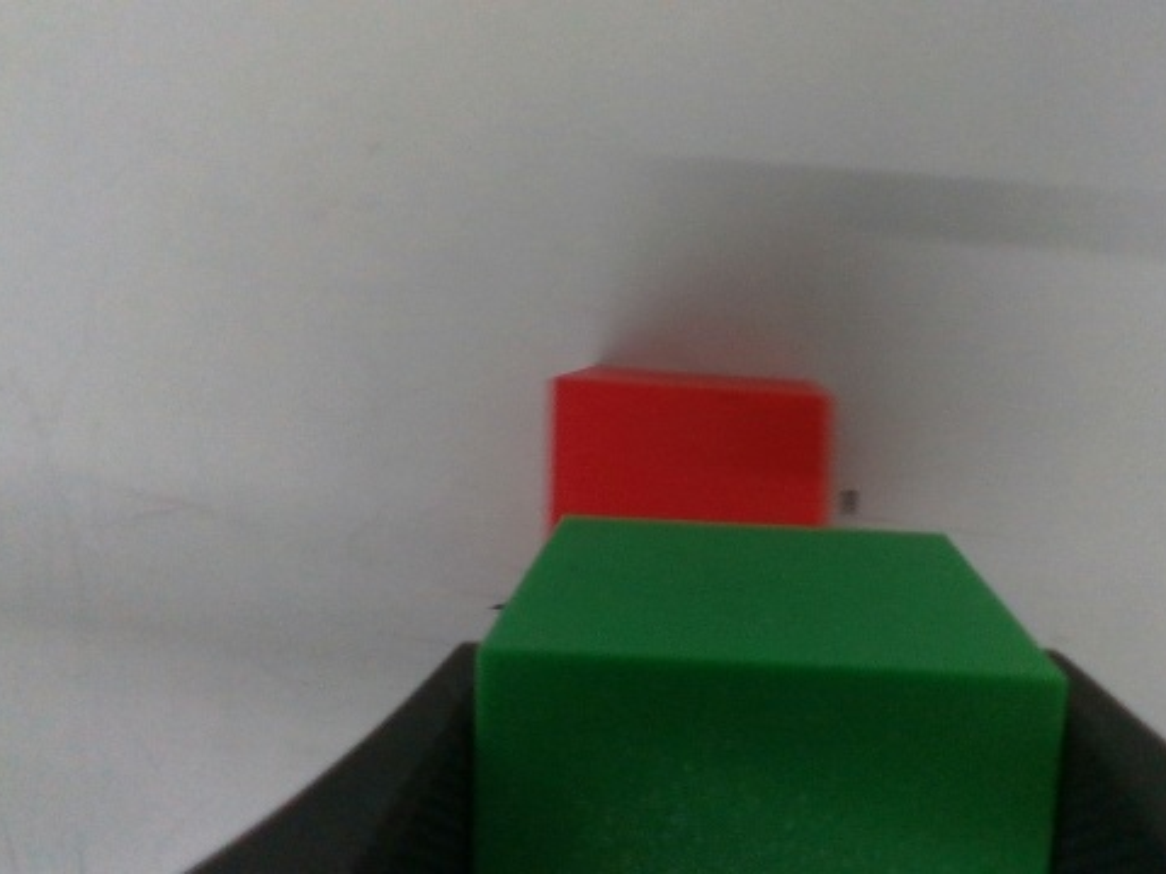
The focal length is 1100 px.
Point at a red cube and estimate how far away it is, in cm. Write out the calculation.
Position in the image: (693, 450)
Edge pixels: (550, 449), (831, 449)
Size in the image = 831 - 550 = 281 px
Actual size ≈ 4.9 cm
Depth = focal length × actual size / size in the image = 1100 × 4.9 / 281 = 19.2 cm
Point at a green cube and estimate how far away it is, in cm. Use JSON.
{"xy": [759, 693], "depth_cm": 9.7}
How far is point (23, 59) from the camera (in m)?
0.24
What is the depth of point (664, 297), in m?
0.24
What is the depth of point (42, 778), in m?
0.27
